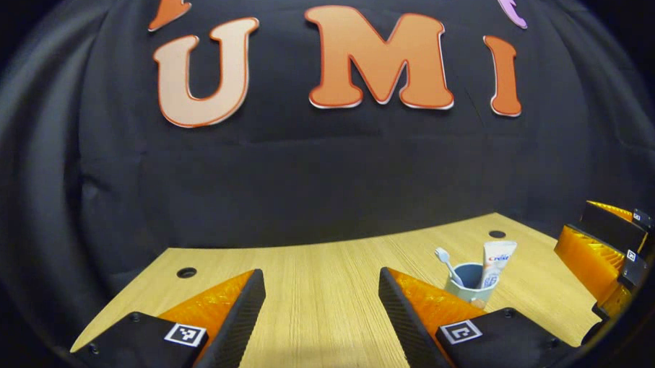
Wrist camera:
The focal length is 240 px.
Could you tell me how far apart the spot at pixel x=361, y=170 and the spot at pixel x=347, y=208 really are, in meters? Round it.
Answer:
0.08 meters.
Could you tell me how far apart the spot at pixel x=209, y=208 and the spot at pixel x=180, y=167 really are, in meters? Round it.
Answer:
0.11 meters.
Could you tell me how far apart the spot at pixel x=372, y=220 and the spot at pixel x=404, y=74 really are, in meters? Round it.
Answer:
0.31 meters.
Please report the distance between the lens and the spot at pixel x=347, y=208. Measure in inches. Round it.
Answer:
16 inches.
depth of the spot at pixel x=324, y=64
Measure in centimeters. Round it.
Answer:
33 centimeters.
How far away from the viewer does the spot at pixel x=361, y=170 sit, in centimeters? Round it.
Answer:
40 centimeters.
